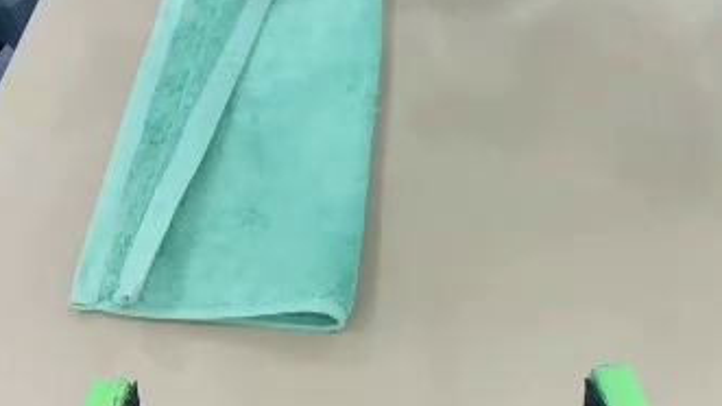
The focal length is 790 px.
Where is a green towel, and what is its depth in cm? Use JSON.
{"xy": [230, 210], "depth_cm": 48.9}
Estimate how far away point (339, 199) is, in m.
0.491
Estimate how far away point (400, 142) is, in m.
0.521
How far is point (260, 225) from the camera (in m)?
0.483
